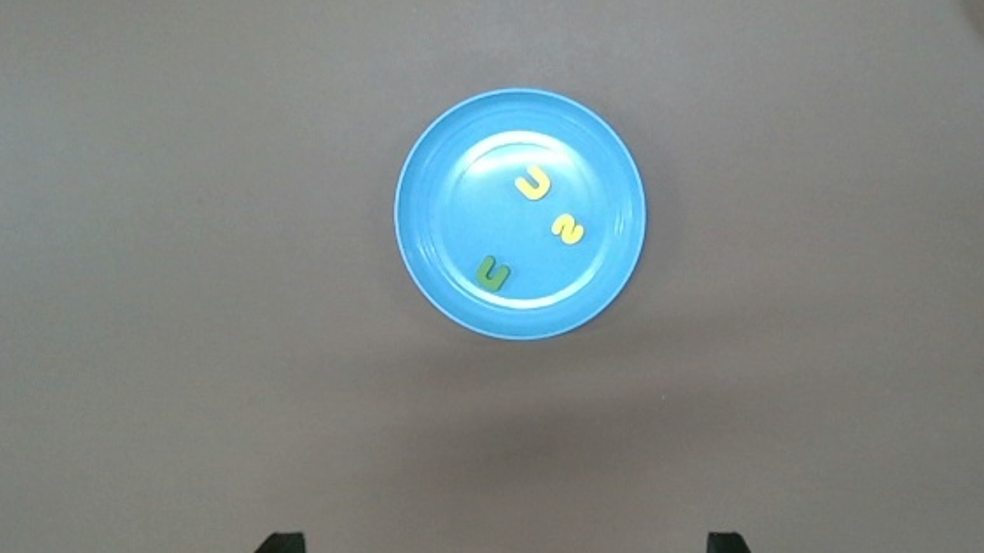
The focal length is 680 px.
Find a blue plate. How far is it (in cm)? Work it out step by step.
Pixel: (456, 214)
Endpoints: (394, 215), (646, 215)
Size in pixels = 646 - 394 = 252 px
Real size ≈ 19.9 cm
Depth = focal length * real size / size in pixels = 680 * 19.9 / 252 = 53.7 cm
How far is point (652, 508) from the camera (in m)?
0.596
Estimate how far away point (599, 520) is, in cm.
59.8
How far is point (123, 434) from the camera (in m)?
0.588
